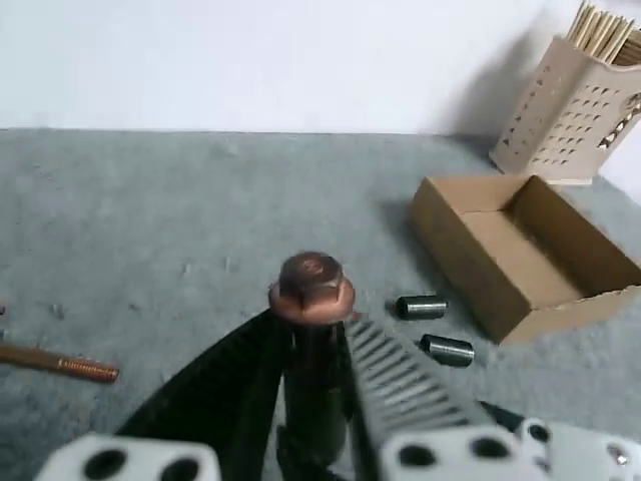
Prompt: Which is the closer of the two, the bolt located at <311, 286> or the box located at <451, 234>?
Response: The bolt

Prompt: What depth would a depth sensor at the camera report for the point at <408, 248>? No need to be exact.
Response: 41 cm

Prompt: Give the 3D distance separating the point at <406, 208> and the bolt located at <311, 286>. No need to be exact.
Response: 37 cm

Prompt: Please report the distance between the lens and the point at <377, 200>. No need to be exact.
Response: 45 cm

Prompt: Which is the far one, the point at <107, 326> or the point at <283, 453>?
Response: The point at <107, 326>

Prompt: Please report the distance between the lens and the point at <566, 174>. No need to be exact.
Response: 59 cm

